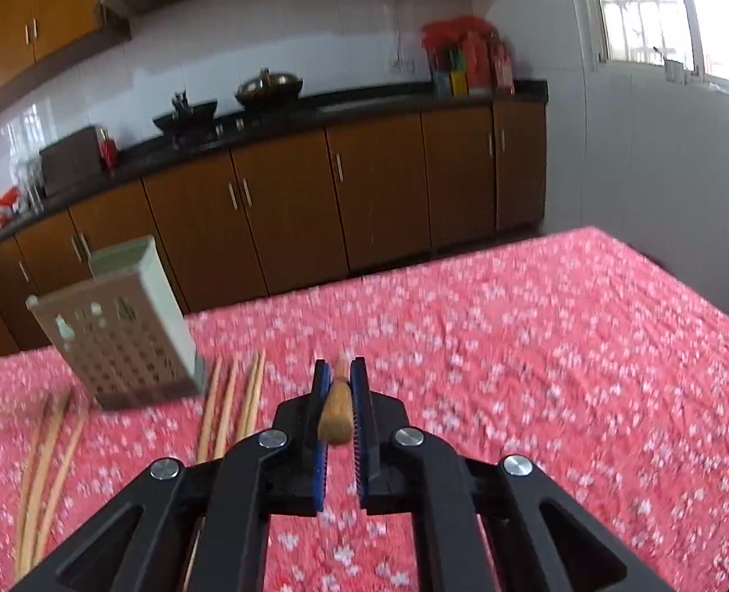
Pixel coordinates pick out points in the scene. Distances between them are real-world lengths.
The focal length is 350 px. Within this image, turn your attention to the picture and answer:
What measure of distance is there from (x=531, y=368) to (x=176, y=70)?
193.3cm

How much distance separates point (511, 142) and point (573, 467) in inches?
64.47

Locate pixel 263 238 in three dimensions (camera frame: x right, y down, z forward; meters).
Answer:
(-0.410, -0.236, 1.379)

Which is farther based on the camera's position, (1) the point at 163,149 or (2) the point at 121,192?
(1) the point at 163,149

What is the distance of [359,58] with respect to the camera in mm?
1573

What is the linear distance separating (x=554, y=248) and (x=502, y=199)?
51.49 inches

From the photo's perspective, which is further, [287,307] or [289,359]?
[287,307]

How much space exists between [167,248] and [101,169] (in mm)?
757

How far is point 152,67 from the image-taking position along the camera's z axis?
4.147 ft

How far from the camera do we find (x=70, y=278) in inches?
45.38

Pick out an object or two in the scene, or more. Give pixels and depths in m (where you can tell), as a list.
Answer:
- red flowered tablecloth (539, 345): 0.303 m
- pale green utensil holder (119, 324): 0.234 m
- chopstick (335, 408)

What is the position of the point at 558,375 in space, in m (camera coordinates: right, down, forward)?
(0.170, 0.070, 0.267)

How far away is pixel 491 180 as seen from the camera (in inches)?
61.07

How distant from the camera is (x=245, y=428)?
25.5cm

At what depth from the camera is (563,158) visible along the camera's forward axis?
57.85 inches

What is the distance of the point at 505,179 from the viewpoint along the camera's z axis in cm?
157.0

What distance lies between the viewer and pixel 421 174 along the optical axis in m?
1.443
